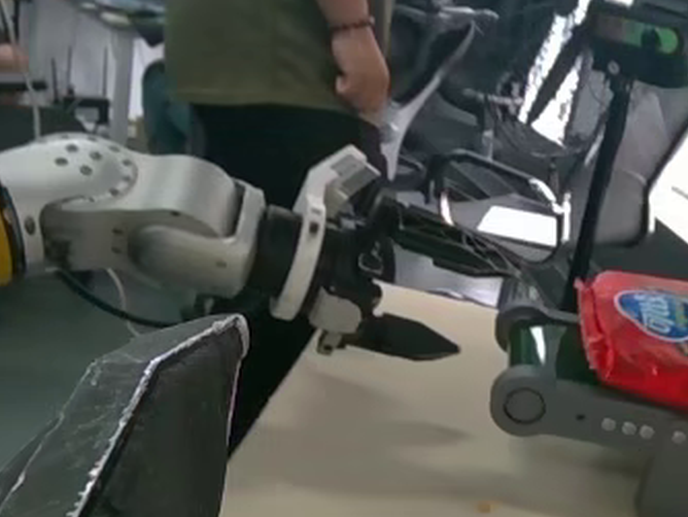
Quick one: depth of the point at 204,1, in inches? Roughly 38in
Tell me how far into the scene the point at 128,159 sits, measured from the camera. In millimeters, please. Roughly 418mm
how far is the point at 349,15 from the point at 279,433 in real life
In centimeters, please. Roughly 61cm
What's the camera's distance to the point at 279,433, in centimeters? Roughly 47cm
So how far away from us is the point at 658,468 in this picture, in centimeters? Roughly 44cm
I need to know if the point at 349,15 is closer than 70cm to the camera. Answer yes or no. No
